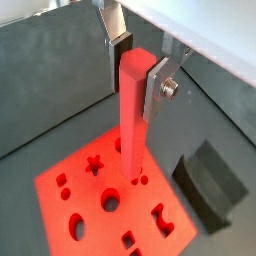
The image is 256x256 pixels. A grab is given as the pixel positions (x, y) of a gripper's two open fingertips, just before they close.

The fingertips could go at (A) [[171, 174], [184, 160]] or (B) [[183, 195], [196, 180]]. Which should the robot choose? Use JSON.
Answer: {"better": "B", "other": "off_balance"}

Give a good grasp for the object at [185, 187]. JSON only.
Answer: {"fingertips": [[187, 209], [202, 187]]}

